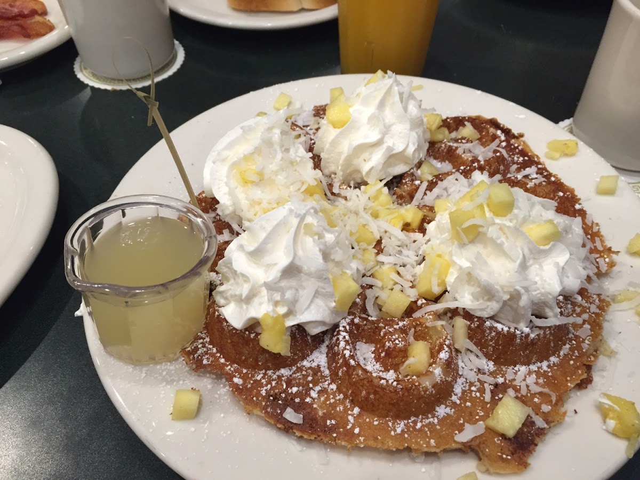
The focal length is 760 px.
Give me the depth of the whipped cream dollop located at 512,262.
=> 34.1 cm
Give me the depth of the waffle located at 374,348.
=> 34.2 cm
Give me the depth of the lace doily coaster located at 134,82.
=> 56.9 cm
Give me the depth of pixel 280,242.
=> 34.6 cm
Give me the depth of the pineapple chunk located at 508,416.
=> 32.3 cm
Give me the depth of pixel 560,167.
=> 42.7 cm
